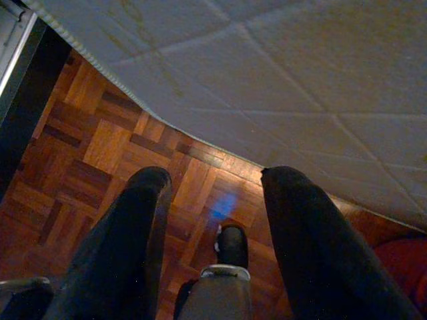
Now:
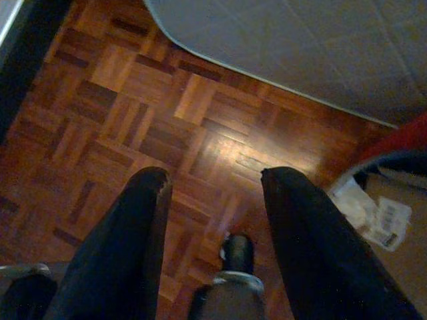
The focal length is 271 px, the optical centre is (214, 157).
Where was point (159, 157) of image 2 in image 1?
hidden
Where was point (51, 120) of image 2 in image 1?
[42, 202]
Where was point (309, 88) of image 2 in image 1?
hidden
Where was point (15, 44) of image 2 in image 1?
out of view
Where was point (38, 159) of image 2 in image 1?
[28, 243]
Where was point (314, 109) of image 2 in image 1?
hidden
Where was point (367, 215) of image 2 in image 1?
out of view
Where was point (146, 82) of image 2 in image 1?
[142, 164]
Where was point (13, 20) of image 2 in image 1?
out of view
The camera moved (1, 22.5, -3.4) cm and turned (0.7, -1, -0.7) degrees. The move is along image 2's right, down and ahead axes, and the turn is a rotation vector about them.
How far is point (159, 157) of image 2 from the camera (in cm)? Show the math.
Match in image 1: hidden, so can't triangulate
Depth by eye: about 70.2 cm
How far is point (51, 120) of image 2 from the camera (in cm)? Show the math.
Match in image 1: (42, 202)
Lens distortion: small
With the camera's turn undone = (42, 202) rotated by (-0.7, 1, 0.7) degrees = (48, 203)
Parallax in y = 203 - 120 = 83 px
Pixels from centre = 203 - 157 = 46 px
Depth = (focal length * move down - pixels from centre * move ahead) / parallax = (271 * 22.5 - 46 * (-3.4)) / 83 = (6097.5 - (-156.4)) / 83 = 6253.9 / 83 = 75.3 cm
